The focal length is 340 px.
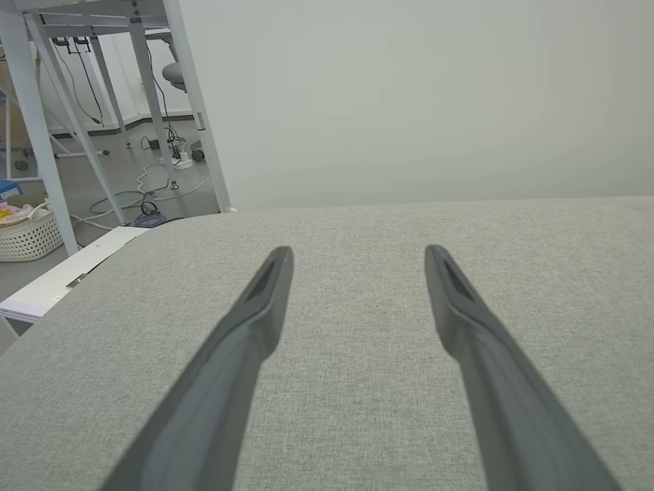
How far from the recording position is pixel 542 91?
56.4cm

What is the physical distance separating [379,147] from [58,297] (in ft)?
2.451

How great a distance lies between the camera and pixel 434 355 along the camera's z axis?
0.799 ft

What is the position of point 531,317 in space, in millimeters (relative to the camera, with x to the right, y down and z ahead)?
(166, 58, 259)

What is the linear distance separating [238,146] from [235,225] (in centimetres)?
31.1

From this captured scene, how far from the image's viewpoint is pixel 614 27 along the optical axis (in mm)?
492

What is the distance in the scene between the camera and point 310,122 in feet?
2.161

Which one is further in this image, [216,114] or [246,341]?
[216,114]

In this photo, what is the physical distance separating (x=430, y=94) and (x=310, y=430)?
59.0cm

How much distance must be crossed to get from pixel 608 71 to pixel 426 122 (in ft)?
1.066

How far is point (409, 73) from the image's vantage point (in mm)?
581

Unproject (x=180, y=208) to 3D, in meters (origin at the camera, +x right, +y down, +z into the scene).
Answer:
(-0.654, -0.169, 1.511)

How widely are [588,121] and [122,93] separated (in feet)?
10.176

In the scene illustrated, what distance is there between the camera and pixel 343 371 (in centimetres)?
24.4

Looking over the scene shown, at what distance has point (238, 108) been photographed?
664 mm

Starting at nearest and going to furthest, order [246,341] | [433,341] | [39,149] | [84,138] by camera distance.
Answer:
[246,341] → [433,341] → [39,149] → [84,138]

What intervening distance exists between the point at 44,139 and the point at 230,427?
1195 mm

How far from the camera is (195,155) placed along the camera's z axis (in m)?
2.032

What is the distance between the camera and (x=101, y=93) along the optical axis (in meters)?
2.470

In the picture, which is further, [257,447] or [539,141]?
[539,141]

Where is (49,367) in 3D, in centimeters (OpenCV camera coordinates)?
(-23.7, 10.4, 28.8)

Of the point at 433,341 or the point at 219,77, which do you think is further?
the point at 219,77

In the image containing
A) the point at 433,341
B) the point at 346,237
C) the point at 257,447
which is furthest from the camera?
the point at 346,237
